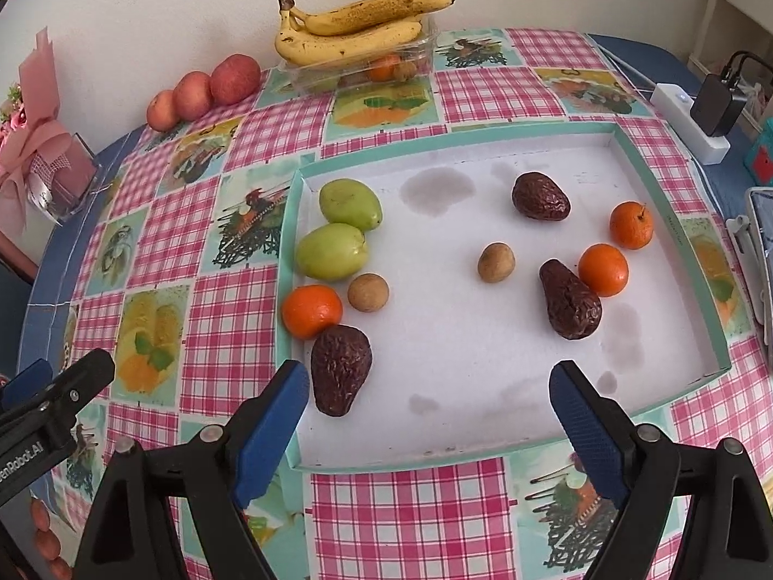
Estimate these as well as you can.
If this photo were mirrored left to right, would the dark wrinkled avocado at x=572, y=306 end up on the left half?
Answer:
Yes.
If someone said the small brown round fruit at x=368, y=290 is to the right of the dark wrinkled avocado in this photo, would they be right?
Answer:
No.
